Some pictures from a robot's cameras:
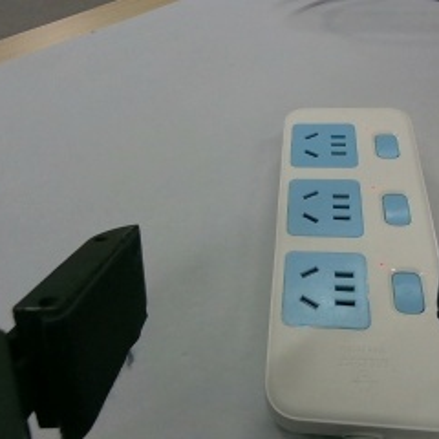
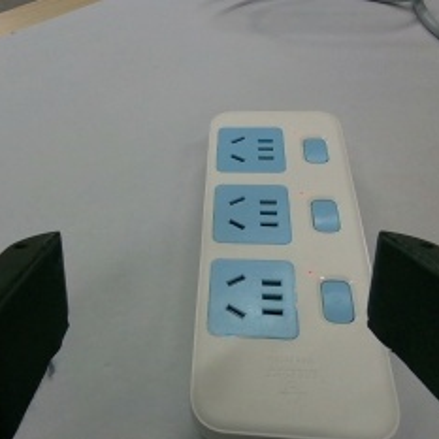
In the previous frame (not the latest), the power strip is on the right.
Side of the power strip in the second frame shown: right.
